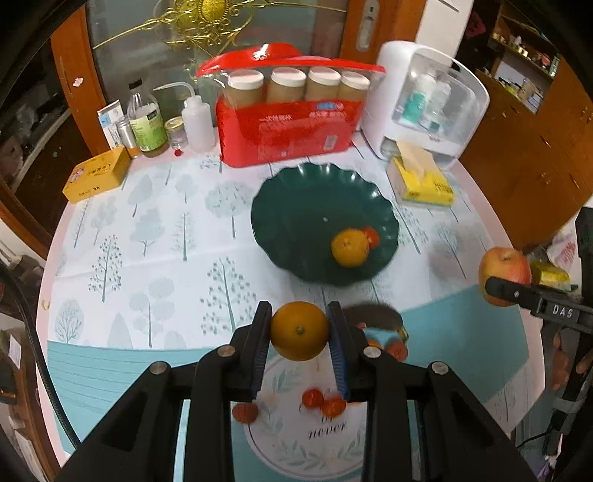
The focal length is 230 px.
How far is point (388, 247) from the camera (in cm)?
34.1
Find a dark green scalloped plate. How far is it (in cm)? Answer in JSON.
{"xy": [297, 208], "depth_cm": 37.7}
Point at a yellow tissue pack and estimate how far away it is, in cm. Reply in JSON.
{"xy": [421, 178], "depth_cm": 37.2}
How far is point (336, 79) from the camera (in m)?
0.297
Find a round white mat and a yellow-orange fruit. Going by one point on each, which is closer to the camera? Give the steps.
Round white mat: pixel (297, 441), depth ≈ 21.4 cm
Yellow-orange fruit: pixel (348, 247), depth ≈ 30.1 cm
Comparison: 21.4 < 30.1
Closer to the camera: round white mat
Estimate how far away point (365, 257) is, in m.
0.307
